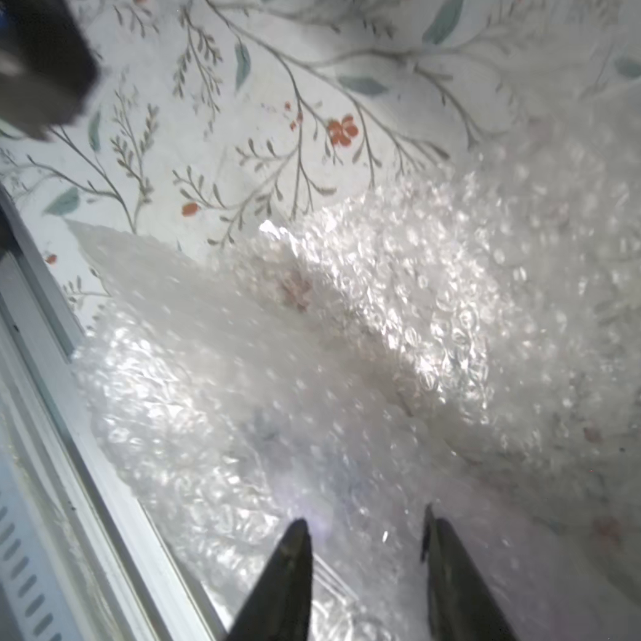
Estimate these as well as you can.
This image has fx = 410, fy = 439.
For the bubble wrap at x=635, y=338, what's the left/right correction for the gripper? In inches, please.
It's 3.6 inches right.
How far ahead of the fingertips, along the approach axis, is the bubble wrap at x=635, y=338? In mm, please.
67 millimeters along the approach axis.
